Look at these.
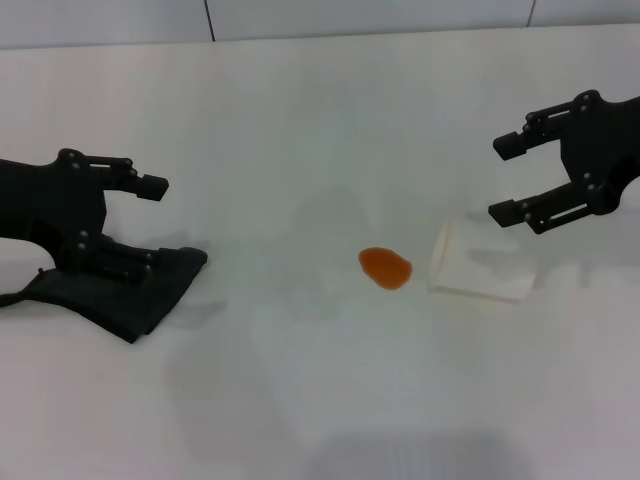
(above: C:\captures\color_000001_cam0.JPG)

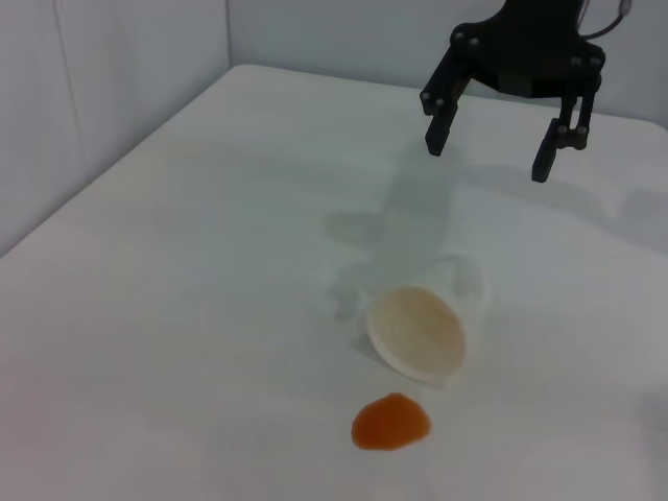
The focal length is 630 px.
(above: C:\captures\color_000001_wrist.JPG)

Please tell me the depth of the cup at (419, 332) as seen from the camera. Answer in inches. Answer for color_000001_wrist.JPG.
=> 18.8
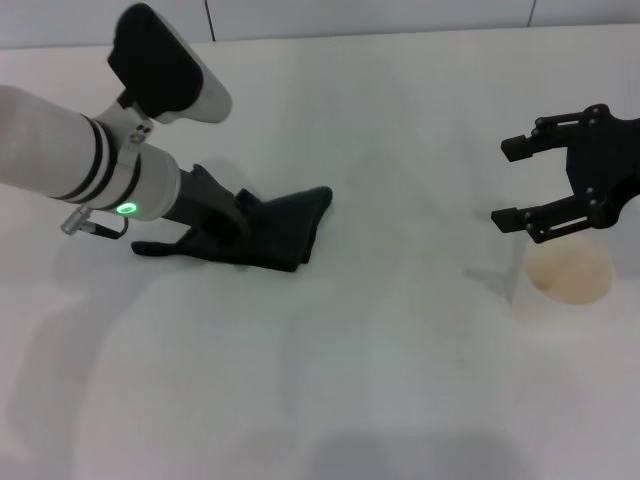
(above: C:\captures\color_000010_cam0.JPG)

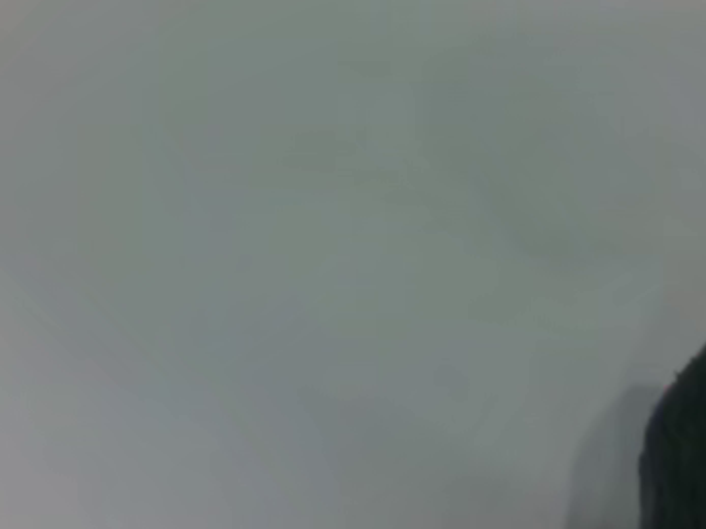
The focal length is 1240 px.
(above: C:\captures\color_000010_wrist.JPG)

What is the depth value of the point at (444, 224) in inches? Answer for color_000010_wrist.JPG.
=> 10.2
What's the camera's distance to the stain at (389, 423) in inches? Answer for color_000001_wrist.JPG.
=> 16.1
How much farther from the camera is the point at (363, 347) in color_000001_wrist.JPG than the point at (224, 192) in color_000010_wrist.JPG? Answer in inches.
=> 7.9
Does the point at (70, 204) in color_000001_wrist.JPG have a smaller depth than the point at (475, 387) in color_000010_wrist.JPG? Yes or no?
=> no
